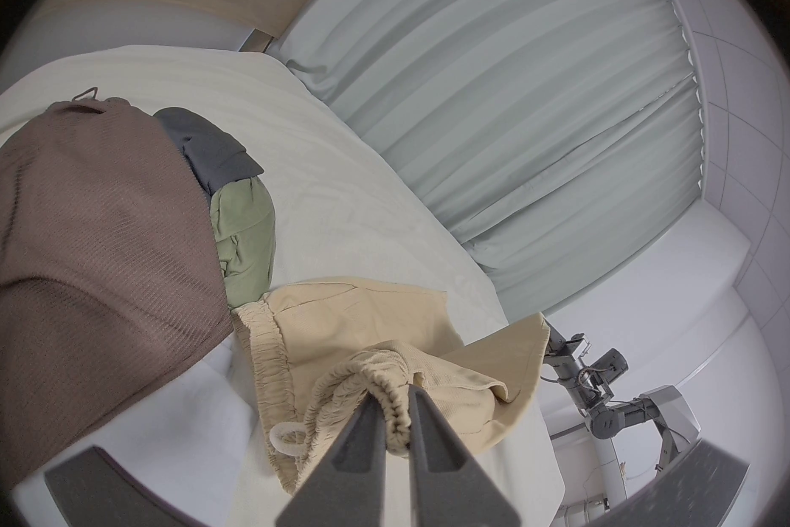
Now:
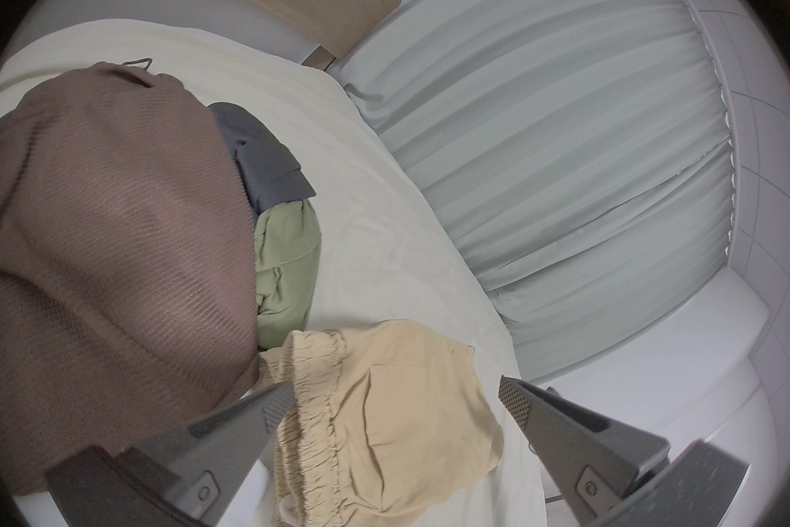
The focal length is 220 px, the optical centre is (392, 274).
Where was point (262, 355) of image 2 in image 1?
[233, 311]
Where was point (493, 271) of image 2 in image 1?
[466, 222]
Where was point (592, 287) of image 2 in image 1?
[565, 226]
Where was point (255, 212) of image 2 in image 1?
[208, 194]
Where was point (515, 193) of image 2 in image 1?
[475, 143]
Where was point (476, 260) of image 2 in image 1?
[447, 214]
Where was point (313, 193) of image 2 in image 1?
[261, 171]
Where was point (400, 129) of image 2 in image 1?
[350, 96]
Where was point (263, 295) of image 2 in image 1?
[226, 261]
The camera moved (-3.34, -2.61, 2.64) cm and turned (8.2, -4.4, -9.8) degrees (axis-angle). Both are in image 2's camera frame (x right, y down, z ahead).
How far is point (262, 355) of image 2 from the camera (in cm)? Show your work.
Match in image 1: (233, 311)
Lens distortion: too large to triangulate
Estimated depth: about 13.6 cm
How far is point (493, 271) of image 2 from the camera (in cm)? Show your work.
Match in image 1: (466, 222)
Lens distortion: small
Corrected for the turn = (466, 222) rotated by (-8.2, 4.4, 9.8) degrees = (489, 268)
Shift in x = 489 - 493 = -4 px, too small to triangulate
Estimated depth: about 125.7 cm
